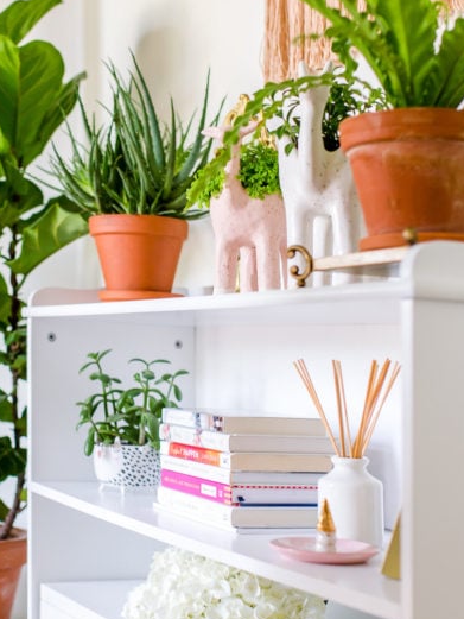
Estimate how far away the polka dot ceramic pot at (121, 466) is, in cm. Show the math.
Opposite edges: (93, 464), (160, 468)
Actual size ≈ 11.2 cm
Size in pixels = √((160 - 93)² + (468 - 464)²) = 67 px
Focal length ≈ 1220 px
Distance from the camera = focal length · actual size / size in pixels = 1220 · 11.2 / 67 = 203.9 cm
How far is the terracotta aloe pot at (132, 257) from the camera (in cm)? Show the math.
Opposite edges: (88, 229), (188, 229)
Actual size ≈ 17.2 cm
Size in pixels = 188 - 88 = 100 px
Distance from the camera = focal length · actual size / size in pixels = 1220 · 17.2 / 100 = 209.8 cm
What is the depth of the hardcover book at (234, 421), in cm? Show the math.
Opposite edges: (162, 419), (325, 430)
Actual size ≈ 22.7 cm
Size in pixels = √((325 - 162)² + (430 - 419)²) = 163 px
Distance from the camera = focal length · actual size / size in pixels = 1220 · 22.7 / 163 = 169.9 cm
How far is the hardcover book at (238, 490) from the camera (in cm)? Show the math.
Opposite edges: (159, 484), (317, 495)
Actual size ≈ 21.2 cm
Size in pixels = √((317 - 159)² + (495 - 484)²) = 158 px
Distance from the camera = focal length · actual size / size in pixels = 1220 · 21.2 / 158 = 163.7 cm
